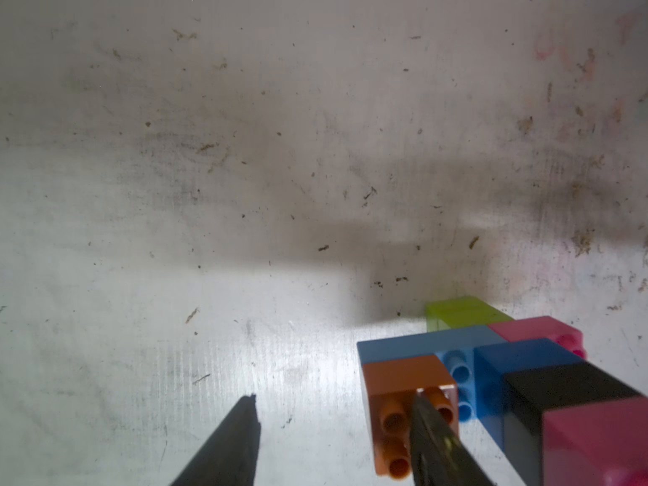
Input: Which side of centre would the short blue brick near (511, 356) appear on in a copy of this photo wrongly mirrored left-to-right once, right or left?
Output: left
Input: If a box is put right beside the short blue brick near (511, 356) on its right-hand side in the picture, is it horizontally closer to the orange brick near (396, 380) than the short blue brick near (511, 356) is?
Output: no
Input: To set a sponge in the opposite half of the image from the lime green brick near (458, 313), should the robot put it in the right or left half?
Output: left
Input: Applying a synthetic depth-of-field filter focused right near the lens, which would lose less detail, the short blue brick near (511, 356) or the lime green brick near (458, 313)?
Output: the short blue brick
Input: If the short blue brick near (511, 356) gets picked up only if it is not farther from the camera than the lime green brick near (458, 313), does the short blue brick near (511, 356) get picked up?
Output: yes
